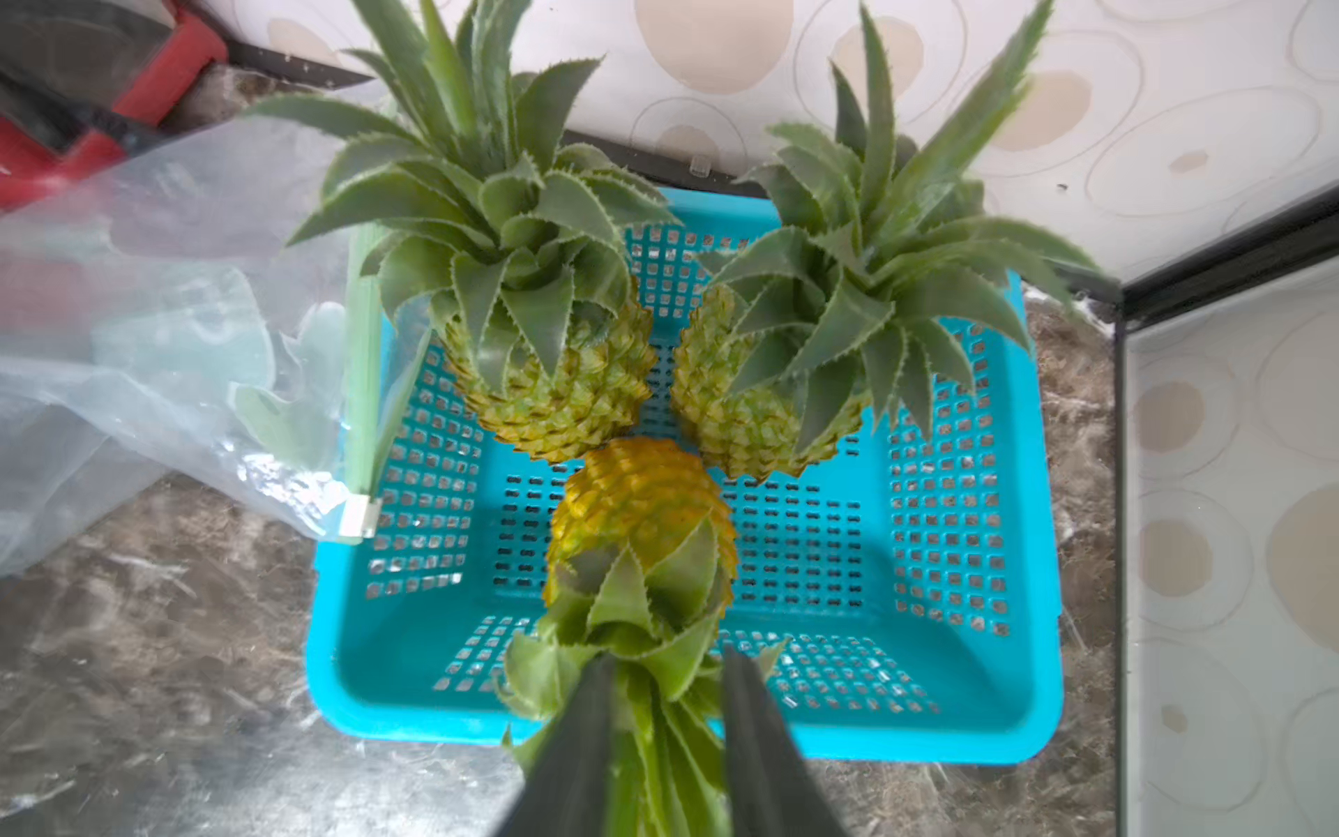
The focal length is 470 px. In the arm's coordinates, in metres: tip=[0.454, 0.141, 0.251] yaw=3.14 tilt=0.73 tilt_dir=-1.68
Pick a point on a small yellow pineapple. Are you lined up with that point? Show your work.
Small yellow pineapple: at (641, 508)
Where the gripper would land if lowered straight down: (636, 589)
Offset right in the image ~ -0.002 m
Offset up in the image ~ 0.040 m
Image right, in the arm's axes = (cos(yaw), sin(yaw)) = (cos(3.14), sin(3.14)) = (-1.000, 0.002)
Image up, in the arm's axes = (-sin(yaw), cos(yaw)) = (-0.002, -1.000)
Move = offset right * image right + offset up * image up = -0.002 * (-1.000, 0.002) + 0.040 * (-0.002, -1.000) = (0.002, -0.040) m
Target = tip + move = (0.454, 0.141) + (0.002, -0.040) = (0.456, 0.101) m
Length of the move = sqrt(0.002**2 + (-0.040)**2) = 0.040 m
Lined up (within 0.02 m)? 0.040 >= 0.02, so no
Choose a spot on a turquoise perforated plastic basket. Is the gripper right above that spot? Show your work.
Turquoise perforated plastic basket: at (905, 739)
Where the gripper would land if lowered straight down: (636, 589)
Offset right in the image ~ 0.124 m
Offset up in the image ~ -0.055 m
Image right, in the arm's axes = (cos(yaw), sin(yaw)) = (cos(3.14), sin(3.14)) = (-1.000, 0.002)
Image up, in the arm's axes = (-sin(yaw), cos(yaw)) = (-0.002, -1.000)
Move = offset right * image right + offset up * image up = 0.124 * (-1.000, 0.002) + (-0.055) * (-0.002, -1.000) = (-0.124, 0.055) m
Target = tip + move = (0.454, 0.141) + (-0.124, 0.055) = (0.330, 0.196) m
Length of the move = sqrt((-0.124)**2 + 0.055**2) = 0.136 m
Lined up (within 0.02 m)? 0.136 >= 0.02, so no
